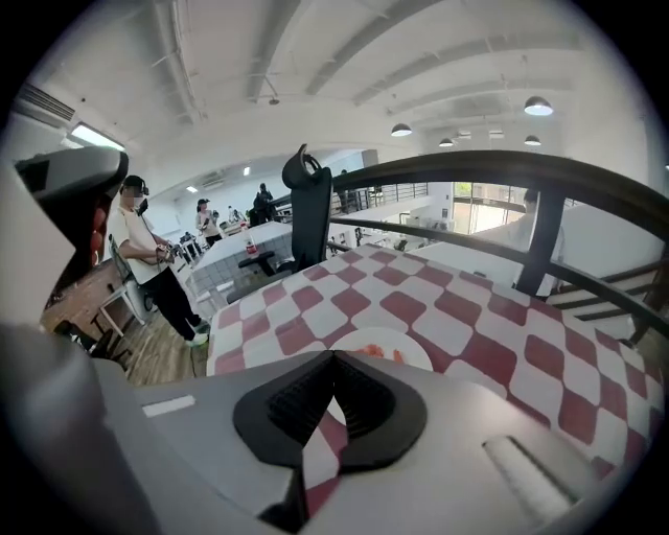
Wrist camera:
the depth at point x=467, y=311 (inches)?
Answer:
9.1 in
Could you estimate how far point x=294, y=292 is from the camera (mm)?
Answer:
411 mm
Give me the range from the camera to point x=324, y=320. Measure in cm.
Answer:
30.3 cm
